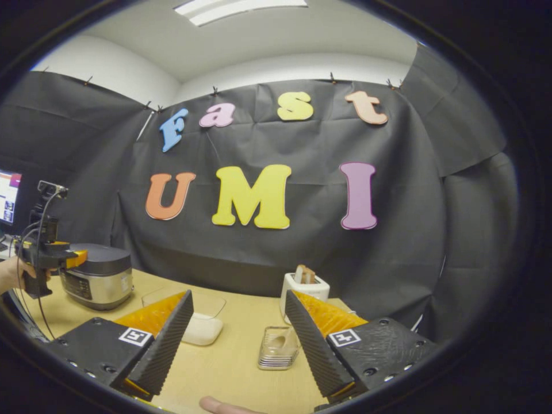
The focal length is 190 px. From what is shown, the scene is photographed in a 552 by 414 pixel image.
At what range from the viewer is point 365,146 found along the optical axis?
75.0 centimetres

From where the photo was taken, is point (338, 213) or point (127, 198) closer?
point (338, 213)

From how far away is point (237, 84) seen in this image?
1227mm

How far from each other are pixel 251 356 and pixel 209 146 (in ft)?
3.491

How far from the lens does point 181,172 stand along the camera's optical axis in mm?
941

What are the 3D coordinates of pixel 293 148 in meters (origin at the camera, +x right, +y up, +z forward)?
(0.091, 0.311, 0.847)

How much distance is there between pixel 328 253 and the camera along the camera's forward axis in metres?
0.717

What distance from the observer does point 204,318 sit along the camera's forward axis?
0.432 m

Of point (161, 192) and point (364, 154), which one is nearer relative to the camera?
point (364, 154)

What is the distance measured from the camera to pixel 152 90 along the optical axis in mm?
1370

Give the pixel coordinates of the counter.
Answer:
(229, 368)

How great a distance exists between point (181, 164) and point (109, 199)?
61.8cm

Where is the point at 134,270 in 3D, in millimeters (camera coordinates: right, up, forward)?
(-770, -391, 769)

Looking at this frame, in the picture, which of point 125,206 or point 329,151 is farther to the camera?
point 125,206

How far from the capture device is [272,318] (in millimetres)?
541

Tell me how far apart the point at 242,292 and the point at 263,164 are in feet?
2.188

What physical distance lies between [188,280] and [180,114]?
127.3 centimetres

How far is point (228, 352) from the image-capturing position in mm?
309
